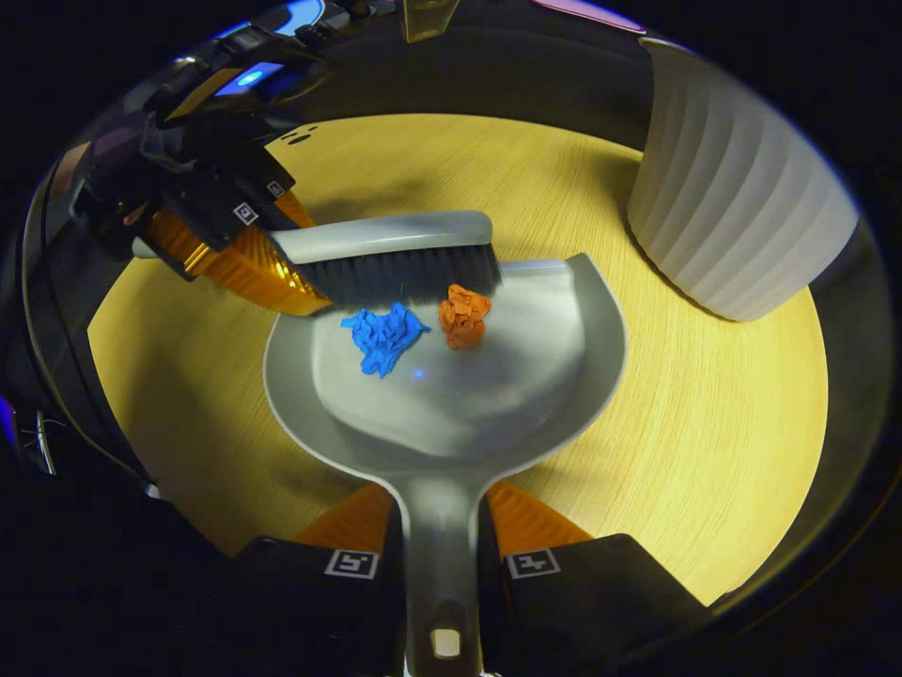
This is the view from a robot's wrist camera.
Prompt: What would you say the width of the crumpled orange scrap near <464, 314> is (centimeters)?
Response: About 2.8cm

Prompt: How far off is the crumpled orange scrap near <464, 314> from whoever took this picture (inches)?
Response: About 6.6in

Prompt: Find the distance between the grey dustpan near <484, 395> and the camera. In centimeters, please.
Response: About 15.9cm

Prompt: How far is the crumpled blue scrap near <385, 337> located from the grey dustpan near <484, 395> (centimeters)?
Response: About 6.8cm

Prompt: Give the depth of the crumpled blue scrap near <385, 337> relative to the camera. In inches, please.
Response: About 6.8in

